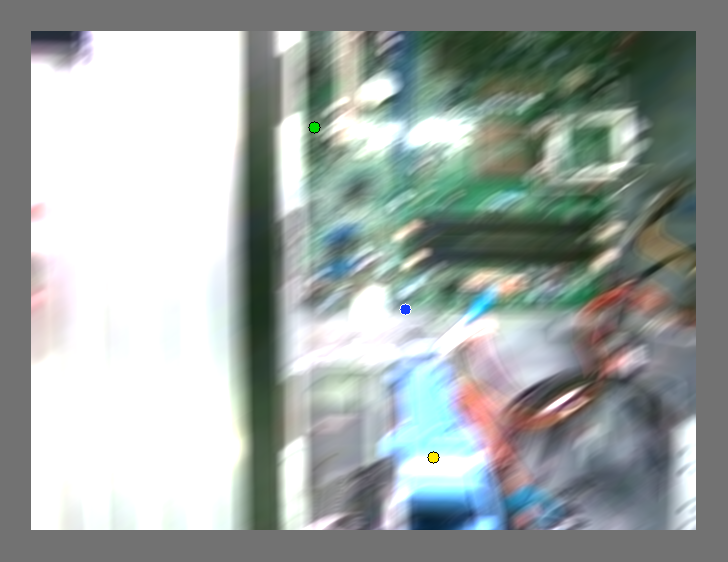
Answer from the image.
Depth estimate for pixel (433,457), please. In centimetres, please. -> roughly 12.8 cm
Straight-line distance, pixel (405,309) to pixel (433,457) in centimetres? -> roughly 27.9 cm
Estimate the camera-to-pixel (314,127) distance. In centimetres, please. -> roughly 39.9 cm
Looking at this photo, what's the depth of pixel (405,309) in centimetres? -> roughly 40.6 cm
